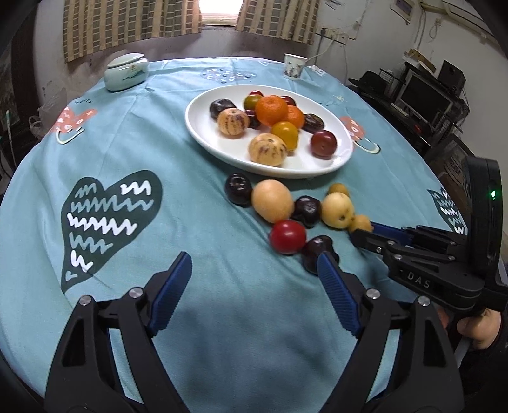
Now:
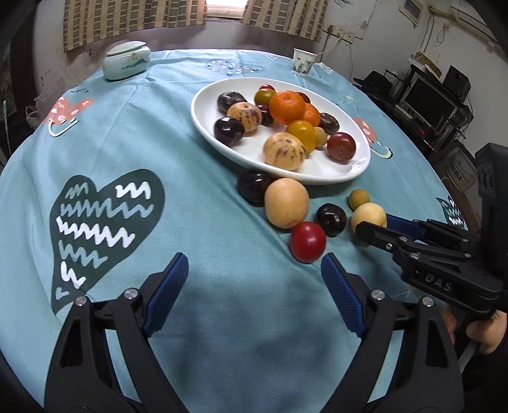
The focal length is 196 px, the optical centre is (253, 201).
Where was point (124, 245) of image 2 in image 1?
[128, 233]
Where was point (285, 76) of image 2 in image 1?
[277, 81]
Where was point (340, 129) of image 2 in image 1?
[324, 128]
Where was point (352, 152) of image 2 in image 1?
[333, 148]
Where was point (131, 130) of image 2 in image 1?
[133, 136]
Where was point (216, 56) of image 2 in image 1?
[211, 64]
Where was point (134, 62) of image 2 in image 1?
[133, 74]
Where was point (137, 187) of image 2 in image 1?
[139, 186]
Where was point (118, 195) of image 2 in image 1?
[123, 193]
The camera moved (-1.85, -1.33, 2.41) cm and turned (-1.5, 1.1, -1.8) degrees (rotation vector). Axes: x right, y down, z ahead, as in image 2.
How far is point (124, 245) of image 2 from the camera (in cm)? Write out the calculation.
Match in image 1: (128, 233)
Lens distortion: too large to triangulate
Depth by eye ≈ 13.4 cm
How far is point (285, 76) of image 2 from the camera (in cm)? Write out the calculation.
Match in image 1: (277, 81)
Lens distortion: too large to triangulate
Depth by eye ≈ 44.8 cm
